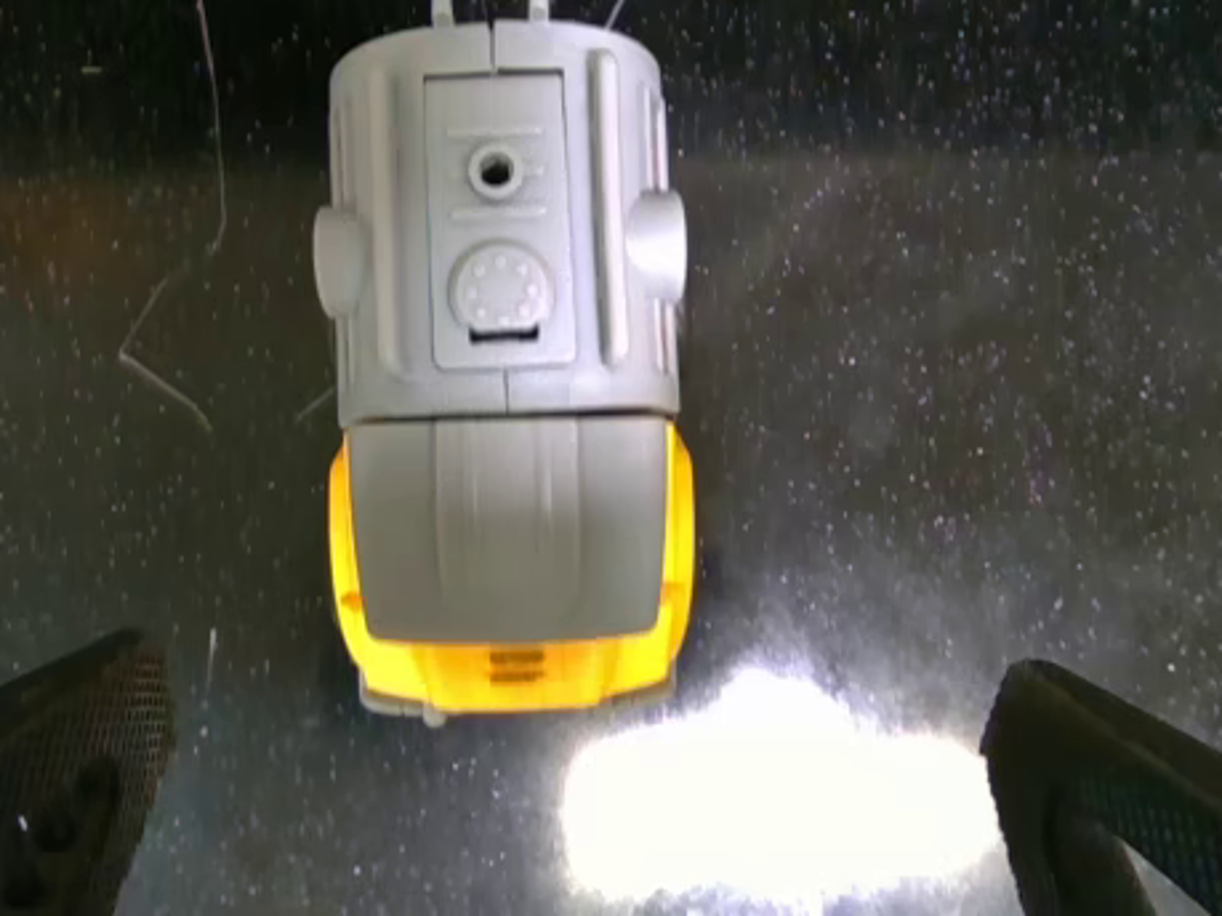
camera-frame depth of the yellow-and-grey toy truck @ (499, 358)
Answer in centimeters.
Depth: 10.4 centimeters.
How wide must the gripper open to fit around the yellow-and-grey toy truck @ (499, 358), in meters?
About 0.044 meters across.
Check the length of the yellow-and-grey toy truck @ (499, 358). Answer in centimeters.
9.3 centimeters, roughly.
